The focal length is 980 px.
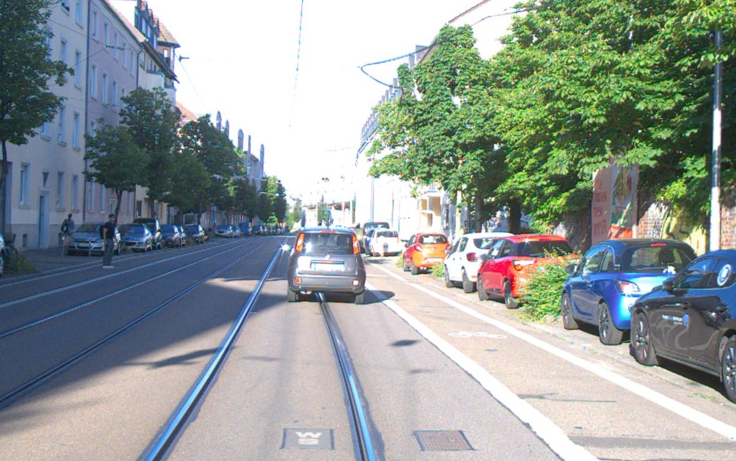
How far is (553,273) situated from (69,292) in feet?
35.2

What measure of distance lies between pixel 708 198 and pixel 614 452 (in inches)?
522

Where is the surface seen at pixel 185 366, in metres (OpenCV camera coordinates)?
(-1.97, 1.40, 10.65)

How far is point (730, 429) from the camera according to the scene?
26.3 ft

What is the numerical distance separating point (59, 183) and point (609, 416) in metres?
45.3

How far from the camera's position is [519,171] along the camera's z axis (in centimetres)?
3492

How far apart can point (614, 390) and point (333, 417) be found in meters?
3.37

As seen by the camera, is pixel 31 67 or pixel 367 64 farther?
pixel 31 67

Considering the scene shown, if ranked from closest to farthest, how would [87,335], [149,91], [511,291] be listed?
1. [87,335]
2. [511,291]
3. [149,91]

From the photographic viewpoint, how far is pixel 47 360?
1087 centimetres

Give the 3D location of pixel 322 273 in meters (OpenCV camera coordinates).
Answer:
(-0.89, 0.80, 19.36)

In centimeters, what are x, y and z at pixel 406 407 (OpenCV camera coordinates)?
(33, 144, 844)

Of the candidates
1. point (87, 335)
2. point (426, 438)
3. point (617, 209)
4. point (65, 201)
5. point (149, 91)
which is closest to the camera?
point (426, 438)

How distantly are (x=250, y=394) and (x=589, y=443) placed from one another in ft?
10.5

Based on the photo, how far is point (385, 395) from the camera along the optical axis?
9.06 metres

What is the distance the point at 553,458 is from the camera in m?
6.66

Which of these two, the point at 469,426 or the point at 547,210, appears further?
the point at 547,210

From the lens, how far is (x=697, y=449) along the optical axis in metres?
7.19

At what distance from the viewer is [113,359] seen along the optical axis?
435 inches

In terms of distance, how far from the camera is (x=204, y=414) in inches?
318

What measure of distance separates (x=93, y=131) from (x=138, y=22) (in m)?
20.3

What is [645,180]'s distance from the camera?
23.2 metres
